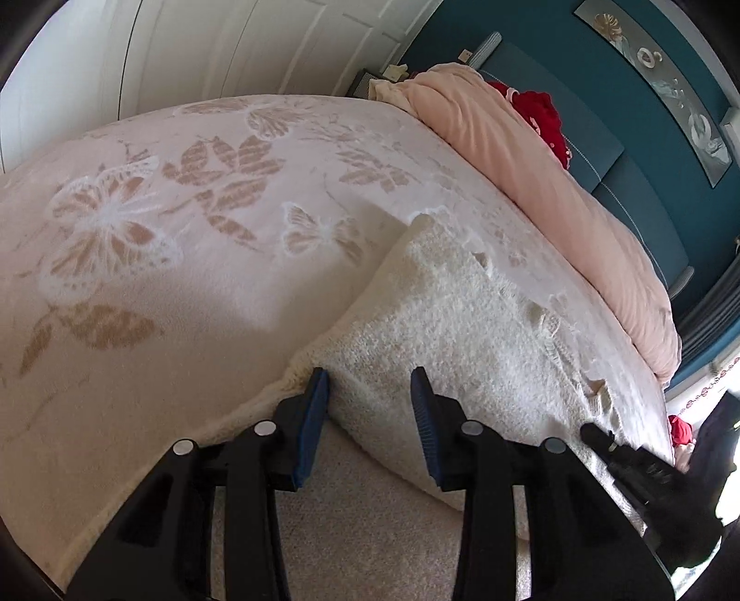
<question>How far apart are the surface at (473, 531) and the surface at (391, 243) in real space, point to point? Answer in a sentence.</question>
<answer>The distance of the surface at (473, 531) from the surface at (391, 243) is about 0.209 m.</answer>
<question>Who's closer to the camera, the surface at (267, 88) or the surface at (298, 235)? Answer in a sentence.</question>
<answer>Of the two, the surface at (267, 88) and the surface at (298, 235), the one nearest the camera is the surface at (298, 235).</answer>
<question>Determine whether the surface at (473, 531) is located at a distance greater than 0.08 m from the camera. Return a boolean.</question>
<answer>false</answer>
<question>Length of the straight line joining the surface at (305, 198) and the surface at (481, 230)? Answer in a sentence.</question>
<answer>The Euclidean distance from the surface at (305, 198) to the surface at (481, 230) measures 0.252 m.</answer>
